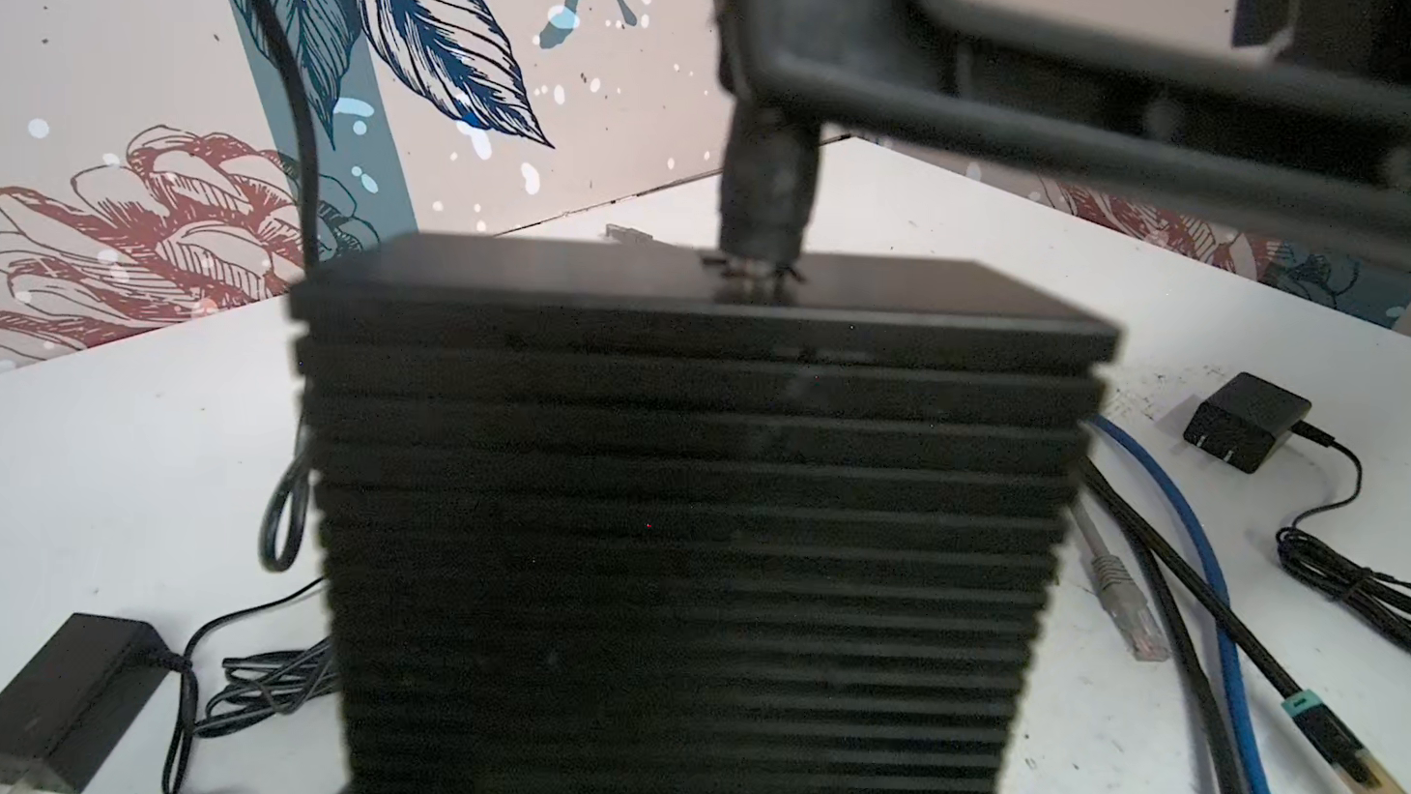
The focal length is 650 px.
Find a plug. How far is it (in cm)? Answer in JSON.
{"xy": [50, 726], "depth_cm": 21.7}
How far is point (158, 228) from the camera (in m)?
0.471
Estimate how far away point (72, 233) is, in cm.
44.5
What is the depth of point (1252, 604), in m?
0.284
